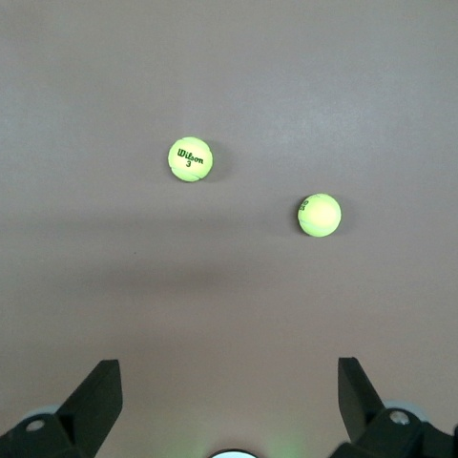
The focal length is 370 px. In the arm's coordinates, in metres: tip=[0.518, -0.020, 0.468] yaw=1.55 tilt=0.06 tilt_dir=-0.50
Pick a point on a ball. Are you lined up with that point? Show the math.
Ball: at (191, 159)
Going straight down, the gripper lands at: (252, 219)
Error right in the picture ≈ -0.089 m
Error up in the picture ≈ 0.099 m
Picture right, in the arm's axes = (cos(yaw), sin(yaw)) = (cos(1.55), sin(1.55)) = (0.021, 1.000)
Picture up, in the arm's axes = (-sin(yaw), cos(yaw)) = (-1.000, 0.021)
Move = error right × picture right + error up × picture up = -0.089 × (0.021, 1.000) + 0.099 × (-1.000, 0.021) = (-0.101, -0.087) m
New position = tip + move = (0.518, -0.020) + (-0.101, -0.087) = (0.417, -0.107) m
Length of the move = √((-0.101)² + (-0.087)²) = 0.133 m
Lined up (within 0.02 m)? 0.133 ≥ 0.02, so no
